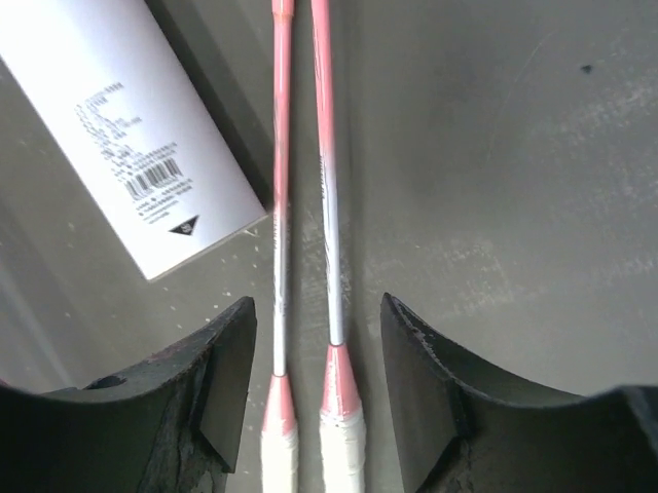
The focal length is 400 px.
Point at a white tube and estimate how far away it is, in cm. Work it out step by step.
Location: (123, 123)
Edge pixels: (62, 149), (187, 77)
Apparent size = sqrt((187 - 62)**2 + (149 - 77)**2) = 144 px
Real size ~ 6.2 cm
Depth = focal length * real size / apparent size = 400 * 6.2 / 144 = 17.2 cm
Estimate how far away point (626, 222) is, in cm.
15.2
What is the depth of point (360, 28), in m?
0.163
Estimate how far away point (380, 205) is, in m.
0.190
